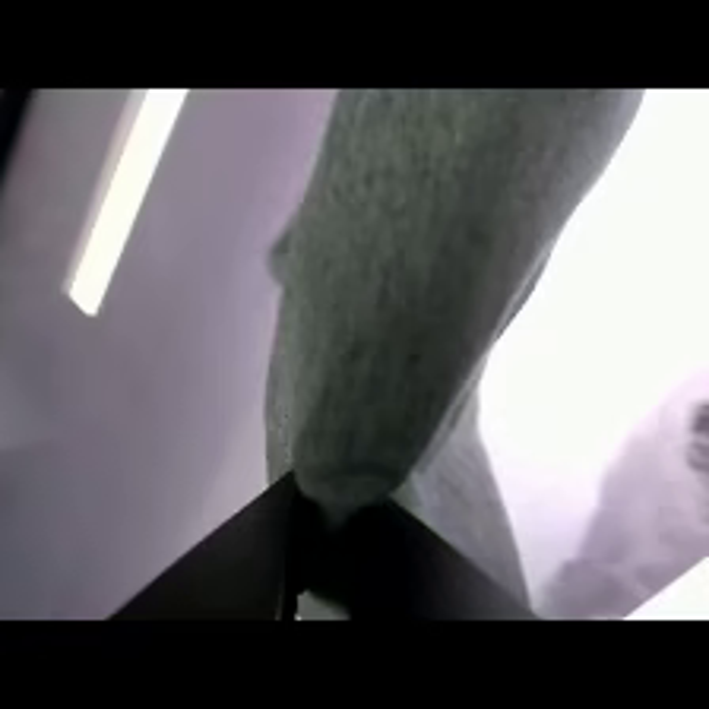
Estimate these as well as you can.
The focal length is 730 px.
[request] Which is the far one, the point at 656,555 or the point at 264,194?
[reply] point at 264,194
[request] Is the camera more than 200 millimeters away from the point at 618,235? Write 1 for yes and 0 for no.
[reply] 1
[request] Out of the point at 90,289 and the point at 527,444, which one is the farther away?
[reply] point at 90,289
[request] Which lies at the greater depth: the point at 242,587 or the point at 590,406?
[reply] point at 590,406
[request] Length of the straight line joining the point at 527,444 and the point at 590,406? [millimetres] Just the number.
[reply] 41
